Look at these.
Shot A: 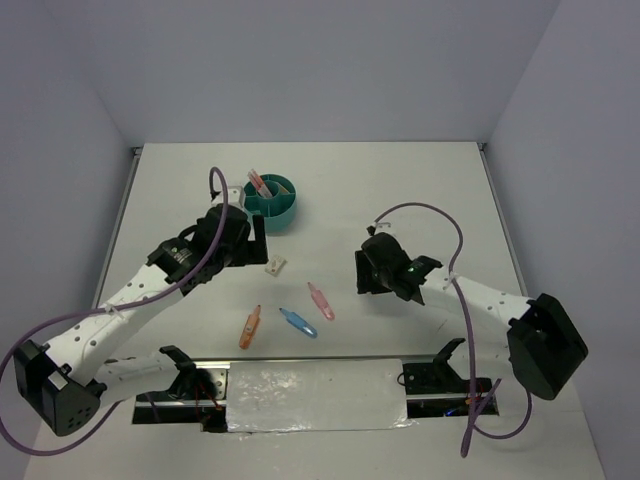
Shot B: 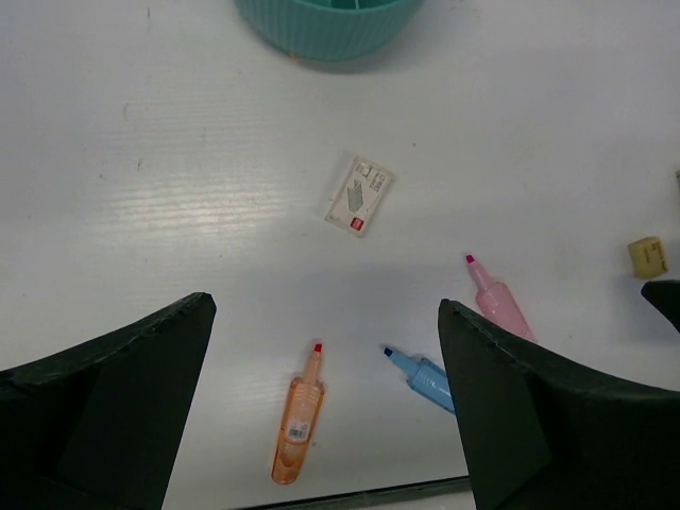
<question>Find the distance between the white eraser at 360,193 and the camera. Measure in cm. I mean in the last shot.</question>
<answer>31.0 centimeters</answer>
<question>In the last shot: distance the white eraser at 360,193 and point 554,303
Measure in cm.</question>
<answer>19.4 centimeters</answer>
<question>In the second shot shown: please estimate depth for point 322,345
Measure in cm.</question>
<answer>32.9 centimeters</answer>
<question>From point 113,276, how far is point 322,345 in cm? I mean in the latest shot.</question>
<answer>16.4 centimeters</answer>
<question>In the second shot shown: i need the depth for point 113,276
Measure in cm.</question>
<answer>30.3 centimeters</answer>
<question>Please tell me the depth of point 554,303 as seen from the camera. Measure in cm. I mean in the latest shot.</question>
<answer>35.5 centimeters</answer>
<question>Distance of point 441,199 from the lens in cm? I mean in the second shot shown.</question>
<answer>33.4 centimeters</answer>
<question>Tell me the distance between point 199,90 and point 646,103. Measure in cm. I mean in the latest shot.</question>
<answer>36.9 centimeters</answer>
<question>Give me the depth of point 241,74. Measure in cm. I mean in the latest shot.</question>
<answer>30.6 centimeters</answer>
